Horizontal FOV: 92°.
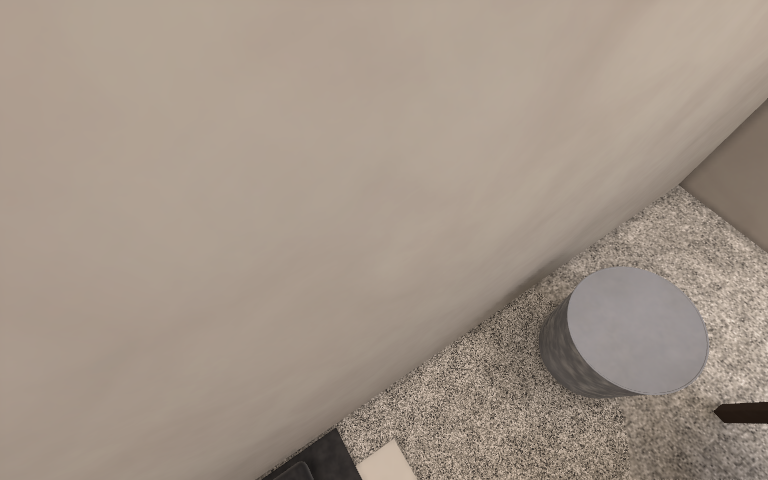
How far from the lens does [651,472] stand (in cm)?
147.8

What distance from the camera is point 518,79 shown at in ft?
1.359

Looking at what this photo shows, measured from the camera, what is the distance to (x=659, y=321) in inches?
50.75

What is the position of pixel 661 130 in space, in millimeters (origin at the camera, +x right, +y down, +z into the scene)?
(694, -274, 930)

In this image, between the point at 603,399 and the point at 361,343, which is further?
the point at 603,399

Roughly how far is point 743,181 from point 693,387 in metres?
0.960

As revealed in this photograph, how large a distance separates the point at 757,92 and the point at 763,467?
4.617 ft

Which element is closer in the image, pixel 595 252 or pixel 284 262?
pixel 284 262

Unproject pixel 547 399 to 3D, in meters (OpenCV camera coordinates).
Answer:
(0.718, 0.701, 1.634)

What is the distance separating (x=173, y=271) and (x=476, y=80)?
34.5cm

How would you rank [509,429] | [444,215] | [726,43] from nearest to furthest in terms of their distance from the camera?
[444,215]
[726,43]
[509,429]

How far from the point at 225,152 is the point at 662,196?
233.8cm

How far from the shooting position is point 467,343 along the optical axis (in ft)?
5.831

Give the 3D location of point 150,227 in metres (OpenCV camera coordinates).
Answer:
(-0.182, -0.010, 0.290)

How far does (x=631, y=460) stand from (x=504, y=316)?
0.731 metres

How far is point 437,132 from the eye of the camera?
40.5 cm

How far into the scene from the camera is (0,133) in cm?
19.2

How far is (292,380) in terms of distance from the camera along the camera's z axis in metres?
0.810

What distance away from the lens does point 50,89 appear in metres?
0.190

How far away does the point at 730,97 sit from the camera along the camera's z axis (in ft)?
3.540

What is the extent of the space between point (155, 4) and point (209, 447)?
933mm

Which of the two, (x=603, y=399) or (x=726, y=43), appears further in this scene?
(x=603, y=399)

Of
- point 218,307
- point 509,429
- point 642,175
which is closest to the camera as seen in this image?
point 218,307
